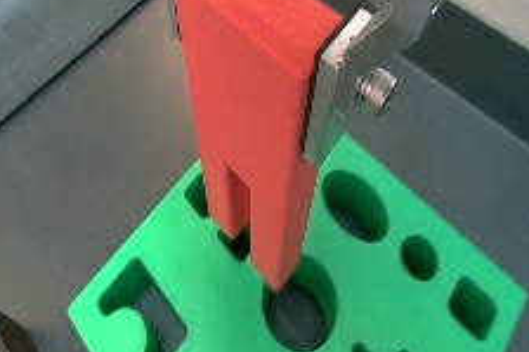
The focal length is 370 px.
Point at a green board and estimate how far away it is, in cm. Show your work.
Location: (397, 291)
Edge pixels: (81, 295), (525, 295)
Apparent size = 525 - 81 = 444 px
Actual size ≈ 31.2 cm
Distance = focal length * actual size / apparent size = 370 * 31.2 / 444 = 26.0 cm
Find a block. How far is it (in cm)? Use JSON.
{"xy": [251, 38], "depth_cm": 11.5}
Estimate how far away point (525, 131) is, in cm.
35.1
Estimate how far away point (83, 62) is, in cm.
43.2
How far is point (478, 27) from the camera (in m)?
0.34
